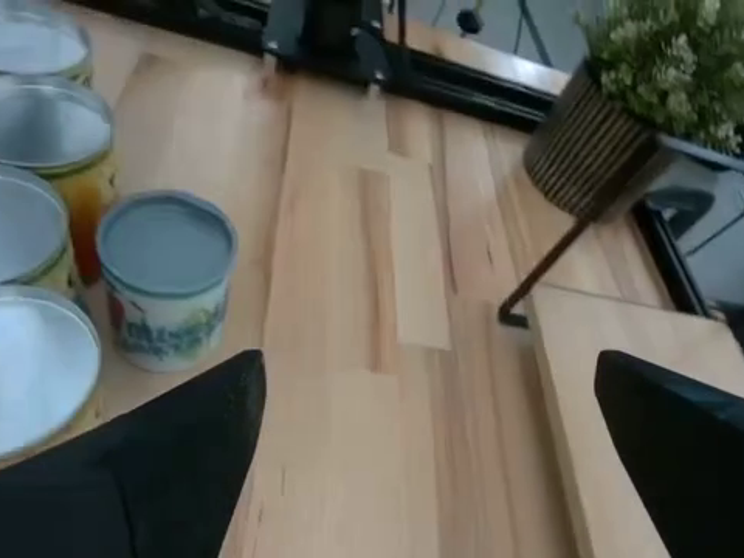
gripper to the tall can @ <8, 37>: go left or go right?
=> left
Find how much the tall can @ <8, 37> is above or below the end effector axis, per the wrist camera. Use cm. Roughly is fine. Digits only. Use signs: + is down.
=> -8
I need the approach-axis distance from the fingertips to the tall can @ <8, 37>. Use cm. Roughly is fine. Digits only.
=> 20
